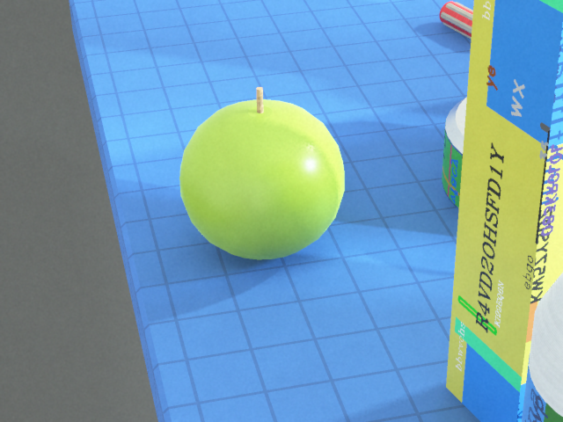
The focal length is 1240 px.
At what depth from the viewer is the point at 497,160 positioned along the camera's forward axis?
362mm

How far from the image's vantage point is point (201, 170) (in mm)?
469

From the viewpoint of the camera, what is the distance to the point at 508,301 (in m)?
0.378

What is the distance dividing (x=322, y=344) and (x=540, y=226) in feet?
0.406

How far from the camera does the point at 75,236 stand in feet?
6.610

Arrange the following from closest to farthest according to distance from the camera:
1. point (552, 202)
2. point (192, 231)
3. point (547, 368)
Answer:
point (547, 368) < point (552, 202) < point (192, 231)

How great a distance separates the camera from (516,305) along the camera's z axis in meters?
0.374

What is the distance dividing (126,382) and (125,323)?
13.4 cm

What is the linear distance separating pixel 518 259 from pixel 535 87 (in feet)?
0.186

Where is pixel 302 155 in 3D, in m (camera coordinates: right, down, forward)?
(0.008, -0.021, 0.465)

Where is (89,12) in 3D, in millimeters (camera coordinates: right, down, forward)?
(-109, -113, 706)

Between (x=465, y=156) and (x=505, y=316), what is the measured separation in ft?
0.167

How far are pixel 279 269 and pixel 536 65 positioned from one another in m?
0.184

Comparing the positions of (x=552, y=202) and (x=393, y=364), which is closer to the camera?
(x=552, y=202)

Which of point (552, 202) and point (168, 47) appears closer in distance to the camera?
point (552, 202)

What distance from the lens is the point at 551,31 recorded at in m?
0.323

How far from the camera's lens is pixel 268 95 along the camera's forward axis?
617 millimetres

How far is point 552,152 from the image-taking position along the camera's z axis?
1.116 ft

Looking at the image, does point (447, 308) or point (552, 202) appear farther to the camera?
point (447, 308)

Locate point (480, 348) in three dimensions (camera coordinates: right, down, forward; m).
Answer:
(0.064, 0.045, 0.401)

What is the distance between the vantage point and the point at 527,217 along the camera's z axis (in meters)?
0.357

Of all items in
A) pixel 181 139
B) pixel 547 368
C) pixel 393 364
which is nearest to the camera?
pixel 547 368

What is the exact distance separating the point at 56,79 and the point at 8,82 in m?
0.096
